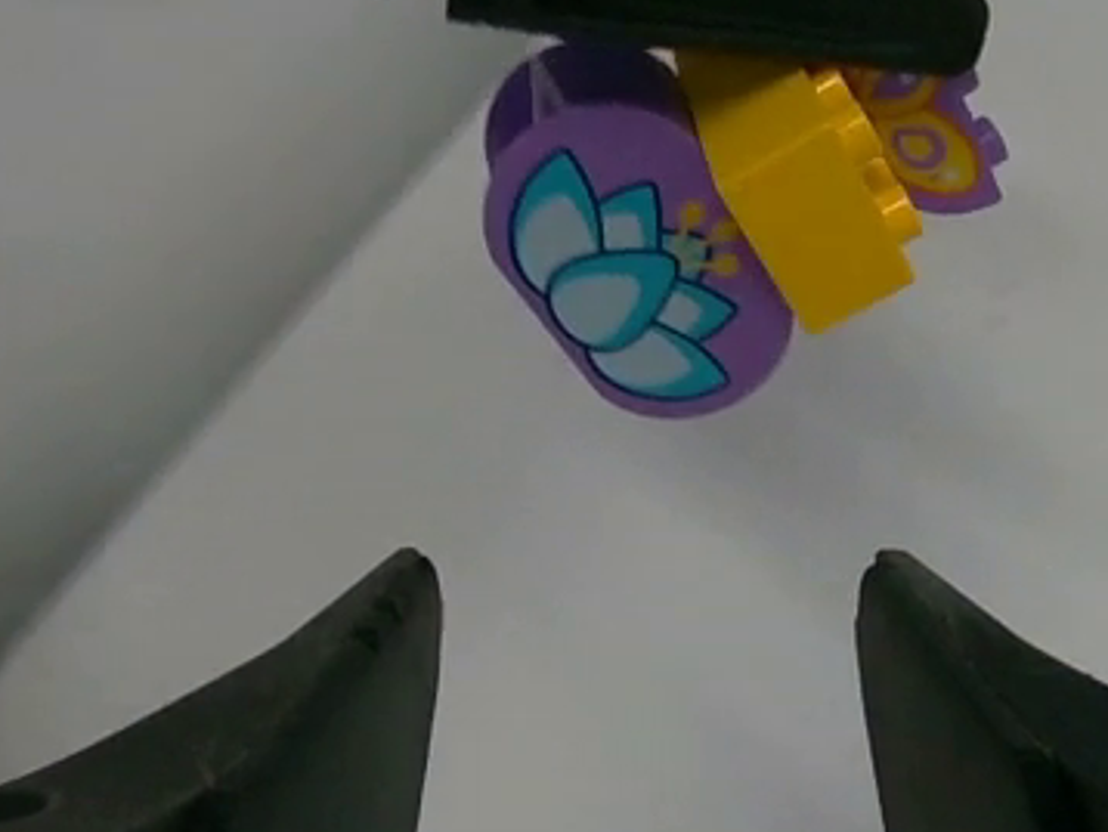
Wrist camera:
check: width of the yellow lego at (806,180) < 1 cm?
no
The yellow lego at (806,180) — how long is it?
4.3 cm
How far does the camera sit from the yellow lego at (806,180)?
17.8 cm
